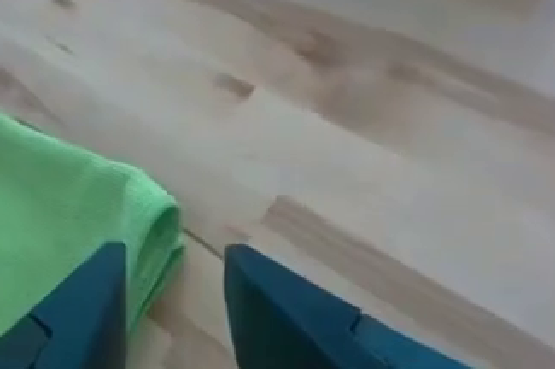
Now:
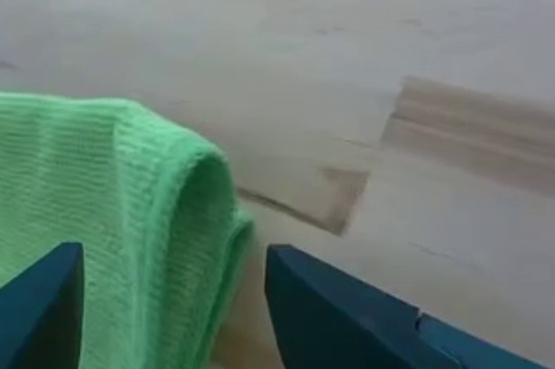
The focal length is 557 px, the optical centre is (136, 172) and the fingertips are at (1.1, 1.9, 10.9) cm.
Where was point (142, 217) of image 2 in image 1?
[132, 232]
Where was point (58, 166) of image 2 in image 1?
[89, 192]
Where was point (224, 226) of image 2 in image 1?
[170, 245]
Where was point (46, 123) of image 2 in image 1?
[88, 167]
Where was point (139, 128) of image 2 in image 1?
[140, 184]
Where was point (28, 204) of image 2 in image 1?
[65, 208]
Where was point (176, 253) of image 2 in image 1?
[143, 256]
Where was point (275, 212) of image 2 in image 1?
[197, 243]
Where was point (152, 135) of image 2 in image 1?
[147, 190]
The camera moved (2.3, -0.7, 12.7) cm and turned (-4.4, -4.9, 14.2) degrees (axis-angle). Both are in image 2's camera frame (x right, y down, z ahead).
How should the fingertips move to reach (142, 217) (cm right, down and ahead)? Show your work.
Match in image 1: (132, 232)
Lens distortion: small
Without the rotation = (132, 232) rotated by (4.4, 4.9, -14.2) degrees = (189, 183)
Parallax in x = 189 - 142 = 47 px
Pixels from centre = 189 - 136 = 53 px
Depth = (focal length * move right - pixels from centre * move ahead) / parallax = (557 * 2.3 - 53 * 12.7) / 47 = (1281.1 - 673.1) / 47 = 608 / 47 = 12.9 cm
Right of the camera = (x - centre x) * depth / focal length = (142 - 136) * 12.9 / 557 = 0.1 cm
Down from the camera = (y - centre y) * depth / focal length = (217 - 172) * 12.9 / 557 = 1.0 cm
From the fingertips = (right, down, depth) - fingertips = (0.1, 1.0, 12.9) - (1.1, 1.9, 10.9) = (-1.0, -0.9, 2.0) cm
Between the fingers? no
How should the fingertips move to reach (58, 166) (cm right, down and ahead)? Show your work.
Match in image 1: (89, 192)
Lens distortion: small
Without the rotation = (89, 192) rotated by (4.4, 4.9, -14.2) degrees = (137, 155)
Parallax in x = 137 - 58 = 79 px
Pixels from centre = 137 - 136 = 1 px
Depth = (focal length * move right - pixels from centre * move ahead) / parallax = (557 * 2.3 - 1 * 12.7) / 79 = (1281.1 - 12.7) / 79 = 1268.4 / 79 = 16.1 cm
Right of the camera = (x - centre x) * depth / focal length = (58 - 136) * 16.1 / 557 = -2.3 cm
Down from the camera = (y - centre y) * depth / focal length = (166 - 172) * 16.1 / 557 = -0.2 cm
From the fingertips = (right, down, depth) - fingertips = (-2.3, -0.2, 16.1) - (1.1, 1.9, 10.9) = (-3.4, -2.1, 5.2) cm
Between the fingers? no
